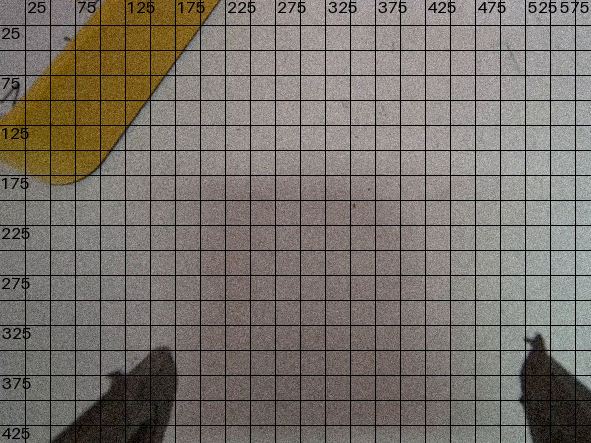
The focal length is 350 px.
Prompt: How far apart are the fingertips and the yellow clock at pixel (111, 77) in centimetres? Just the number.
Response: 13.5

